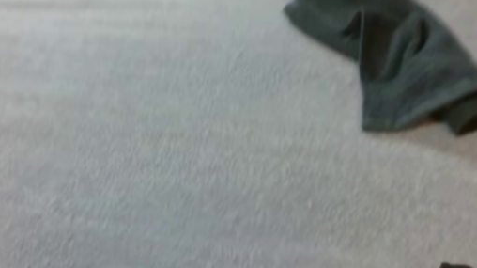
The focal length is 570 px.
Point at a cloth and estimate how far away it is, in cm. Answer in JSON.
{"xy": [418, 71], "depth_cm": 52.4}
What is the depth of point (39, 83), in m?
0.704
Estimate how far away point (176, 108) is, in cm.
62.2
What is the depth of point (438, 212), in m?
0.472
